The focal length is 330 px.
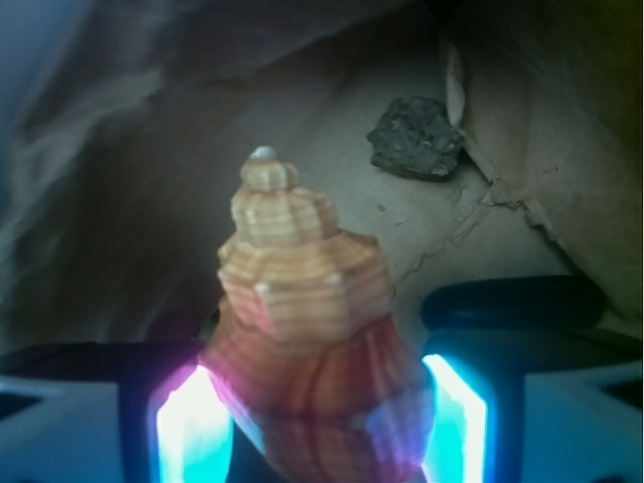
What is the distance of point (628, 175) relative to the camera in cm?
12.6

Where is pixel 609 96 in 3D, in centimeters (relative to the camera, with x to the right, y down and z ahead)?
(12.8, -6.4, 12.5)

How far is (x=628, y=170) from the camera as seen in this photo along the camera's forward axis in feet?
0.413

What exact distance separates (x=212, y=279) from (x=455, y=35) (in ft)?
0.509

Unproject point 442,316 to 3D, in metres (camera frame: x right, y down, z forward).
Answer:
(0.058, 0.030, 0.139)

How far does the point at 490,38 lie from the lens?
0.437ft

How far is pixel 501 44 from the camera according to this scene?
133 mm

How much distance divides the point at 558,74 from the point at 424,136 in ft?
0.234

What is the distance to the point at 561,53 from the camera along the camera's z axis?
12.7cm

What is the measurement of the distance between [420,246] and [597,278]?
0.074 m

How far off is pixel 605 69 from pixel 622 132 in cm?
2.7

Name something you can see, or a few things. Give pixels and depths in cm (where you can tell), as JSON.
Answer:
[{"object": "shell", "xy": [302, 291]}, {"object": "grey-brown lumpy rock", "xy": [416, 137], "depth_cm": 12.3}]

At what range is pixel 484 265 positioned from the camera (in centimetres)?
14.1

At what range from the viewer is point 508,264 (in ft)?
0.454

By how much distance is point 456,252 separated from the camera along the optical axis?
143mm
